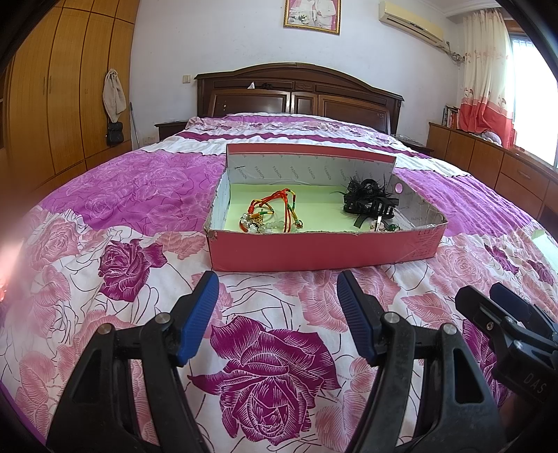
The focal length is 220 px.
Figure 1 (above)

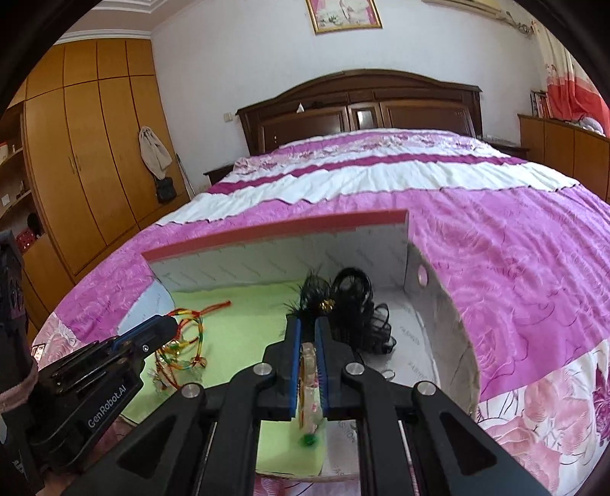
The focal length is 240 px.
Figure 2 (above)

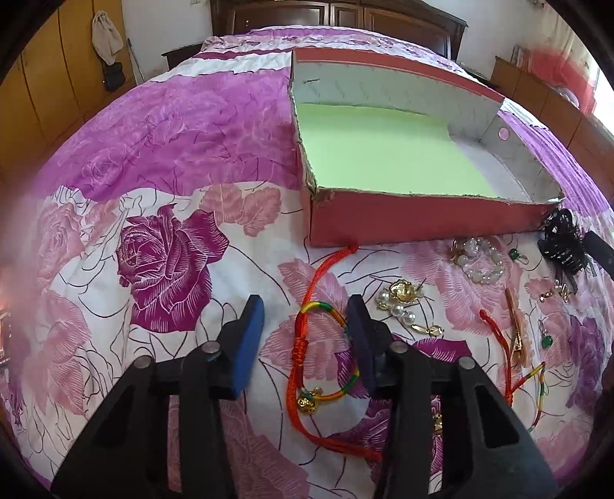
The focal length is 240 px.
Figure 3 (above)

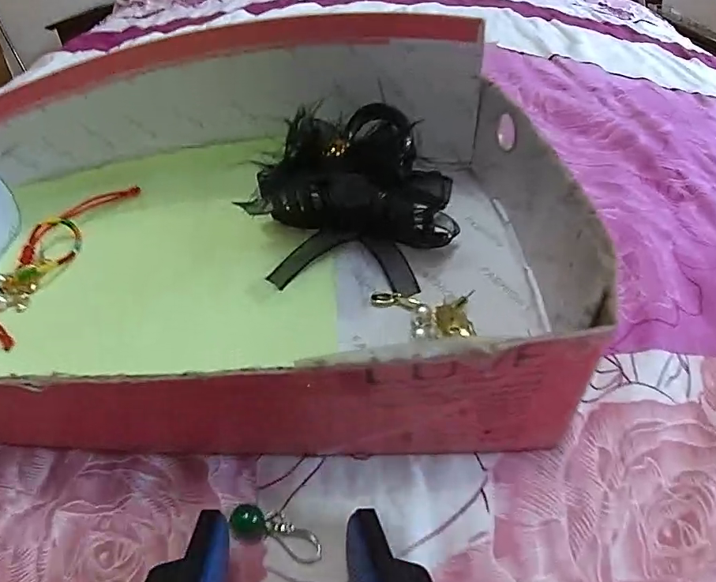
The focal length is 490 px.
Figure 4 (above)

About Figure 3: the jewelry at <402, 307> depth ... 11.9 centimeters
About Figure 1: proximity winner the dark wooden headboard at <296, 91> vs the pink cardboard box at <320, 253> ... The pink cardboard box
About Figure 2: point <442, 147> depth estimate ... 87.3 centimeters
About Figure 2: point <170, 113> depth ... 172.9 centimeters
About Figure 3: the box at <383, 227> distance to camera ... 12.8 centimeters
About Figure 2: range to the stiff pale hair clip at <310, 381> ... 10.3 centimeters
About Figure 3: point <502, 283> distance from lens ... 12.8 centimeters
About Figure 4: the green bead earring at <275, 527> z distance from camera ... 12.0 centimeters
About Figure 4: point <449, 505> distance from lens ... 12.2 centimeters
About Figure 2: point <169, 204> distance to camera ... 198.7 centimeters
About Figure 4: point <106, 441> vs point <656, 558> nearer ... Point <656, 558>
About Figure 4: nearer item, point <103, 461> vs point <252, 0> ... Point <103, 461>
